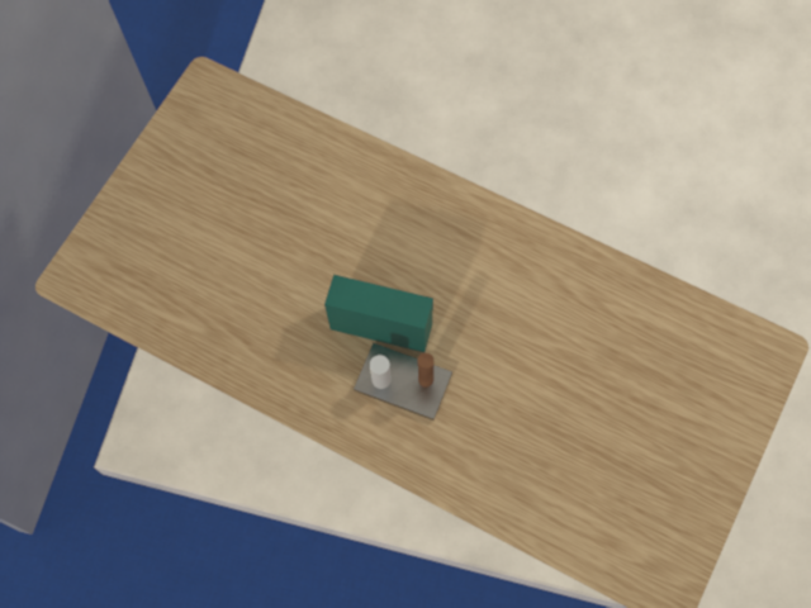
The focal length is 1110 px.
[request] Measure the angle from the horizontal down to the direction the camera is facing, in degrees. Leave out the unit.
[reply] 69
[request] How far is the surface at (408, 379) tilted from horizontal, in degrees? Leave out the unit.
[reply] 0
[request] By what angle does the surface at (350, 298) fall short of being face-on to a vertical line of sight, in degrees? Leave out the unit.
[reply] 0
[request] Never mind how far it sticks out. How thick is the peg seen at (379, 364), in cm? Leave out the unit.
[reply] 1.6
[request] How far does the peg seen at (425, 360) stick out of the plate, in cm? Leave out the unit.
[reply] 5.1
